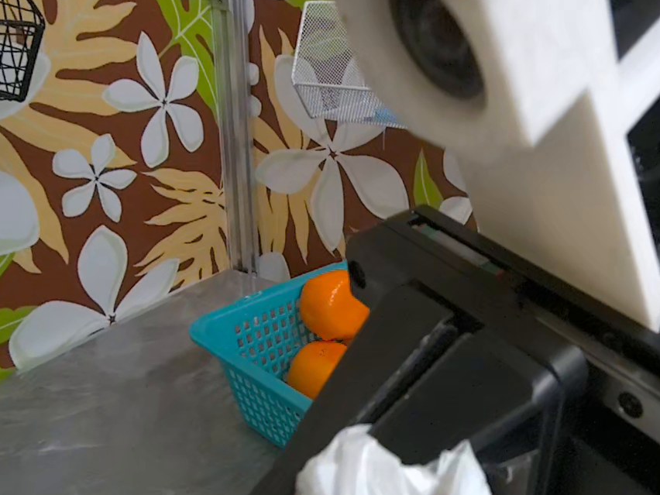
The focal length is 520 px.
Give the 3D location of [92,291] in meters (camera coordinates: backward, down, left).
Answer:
(-0.736, 0.056, 0.270)

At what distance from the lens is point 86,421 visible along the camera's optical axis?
22.24 inches

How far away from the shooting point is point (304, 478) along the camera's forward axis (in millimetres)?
91

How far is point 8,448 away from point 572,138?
1.901 ft

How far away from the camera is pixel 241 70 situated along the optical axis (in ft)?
2.734

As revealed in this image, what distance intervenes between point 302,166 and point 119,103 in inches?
9.10

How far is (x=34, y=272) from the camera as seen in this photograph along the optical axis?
673mm

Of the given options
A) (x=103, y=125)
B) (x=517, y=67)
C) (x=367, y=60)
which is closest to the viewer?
(x=517, y=67)

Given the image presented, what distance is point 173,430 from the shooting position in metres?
0.547

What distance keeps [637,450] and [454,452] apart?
42 mm

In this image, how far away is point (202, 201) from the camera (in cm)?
85.6

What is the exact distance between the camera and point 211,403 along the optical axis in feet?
1.906

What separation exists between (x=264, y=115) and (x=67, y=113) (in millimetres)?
257

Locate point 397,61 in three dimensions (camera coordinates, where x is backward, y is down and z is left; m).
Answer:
(-0.078, -0.025, -0.010)

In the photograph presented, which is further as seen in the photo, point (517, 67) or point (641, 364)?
point (641, 364)

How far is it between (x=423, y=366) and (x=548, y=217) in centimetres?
3.7

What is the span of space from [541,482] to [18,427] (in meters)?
0.568

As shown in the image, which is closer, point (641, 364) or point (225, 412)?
point (641, 364)

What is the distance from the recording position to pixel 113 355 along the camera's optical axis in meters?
0.671

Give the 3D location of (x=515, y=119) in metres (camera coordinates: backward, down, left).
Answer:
(-0.065, -0.015, -0.024)

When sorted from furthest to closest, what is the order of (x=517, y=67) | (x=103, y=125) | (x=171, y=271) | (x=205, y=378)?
(x=171, y=271), (x=103, y=125), (x=205, y=378), (x=517, y=67)

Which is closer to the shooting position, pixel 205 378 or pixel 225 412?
pixel 225 412

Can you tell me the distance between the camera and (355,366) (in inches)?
4.23
